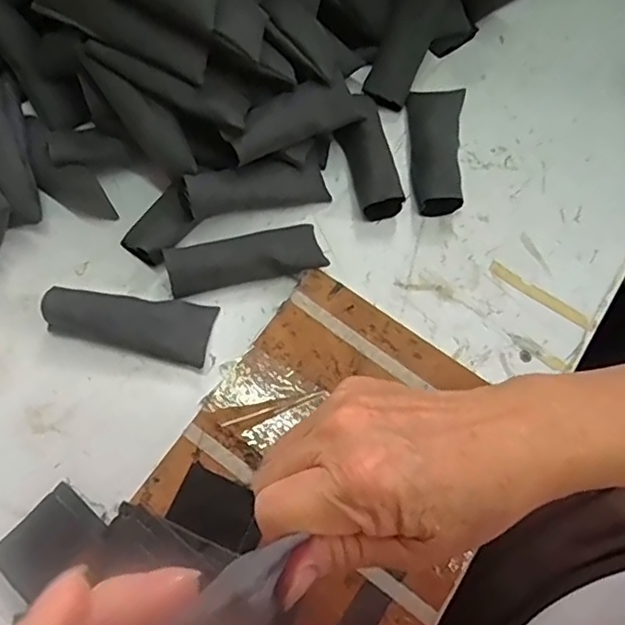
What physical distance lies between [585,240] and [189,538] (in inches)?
13.11

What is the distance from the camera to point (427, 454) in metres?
0.21

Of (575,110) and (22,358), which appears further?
(575,110)

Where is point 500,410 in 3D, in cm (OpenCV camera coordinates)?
(7.2, 3.8, 23.1)

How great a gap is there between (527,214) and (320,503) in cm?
31.5

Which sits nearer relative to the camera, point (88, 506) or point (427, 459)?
point (427, 459)

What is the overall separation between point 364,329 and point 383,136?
0.15 metres

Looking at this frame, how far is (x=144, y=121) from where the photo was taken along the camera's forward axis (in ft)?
1.23

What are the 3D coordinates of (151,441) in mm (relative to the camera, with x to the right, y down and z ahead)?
(-101, 80, 371)

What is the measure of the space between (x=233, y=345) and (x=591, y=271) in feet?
0.84

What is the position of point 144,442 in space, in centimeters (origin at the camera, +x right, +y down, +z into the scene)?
(-10.4, 8.1, 37.1)

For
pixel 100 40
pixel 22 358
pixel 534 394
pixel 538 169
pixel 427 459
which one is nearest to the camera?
pixel 427 459

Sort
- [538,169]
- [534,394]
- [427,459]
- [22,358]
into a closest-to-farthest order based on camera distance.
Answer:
[427,459]
[534,394]
[22,358]
[538,169]

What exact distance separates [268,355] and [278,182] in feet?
0.41

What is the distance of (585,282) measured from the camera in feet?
1.39

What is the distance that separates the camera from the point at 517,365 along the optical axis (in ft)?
1.31

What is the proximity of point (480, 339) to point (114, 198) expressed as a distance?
27.6 centimetres

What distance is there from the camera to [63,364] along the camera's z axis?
386mm

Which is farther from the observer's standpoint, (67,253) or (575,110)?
(575,110)

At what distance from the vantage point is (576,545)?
38.9cm

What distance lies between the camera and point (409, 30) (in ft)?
1.46

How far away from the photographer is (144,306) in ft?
1.26

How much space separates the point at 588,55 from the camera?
0.48 metres
